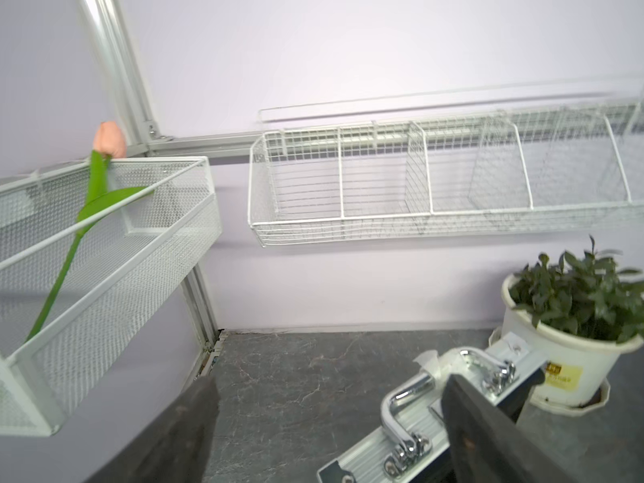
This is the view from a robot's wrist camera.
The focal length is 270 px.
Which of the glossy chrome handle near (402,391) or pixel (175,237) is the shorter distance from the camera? Measured from the camera, the closer of the glossy chrome handle near (402,391) and pixel (175,237) is the glossy chrome handle near (402,391).
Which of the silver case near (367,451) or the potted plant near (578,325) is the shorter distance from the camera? Measured from the camera, the closer of the silver case near (367,451) and the potted plant near (578,325) is the silver case.
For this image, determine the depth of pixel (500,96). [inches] Pixel (500,96) lies at roughly 16.2 in from the camera.
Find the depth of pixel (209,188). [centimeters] In camera coordinates, pixel (209,188) has a depth of 35.9 cm.
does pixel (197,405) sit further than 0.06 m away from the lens yep
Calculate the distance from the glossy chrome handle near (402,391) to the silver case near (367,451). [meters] The direct distance between the glossy chrome handle near (402,391) and the silver case near (367,451) works out to 0.041 m.
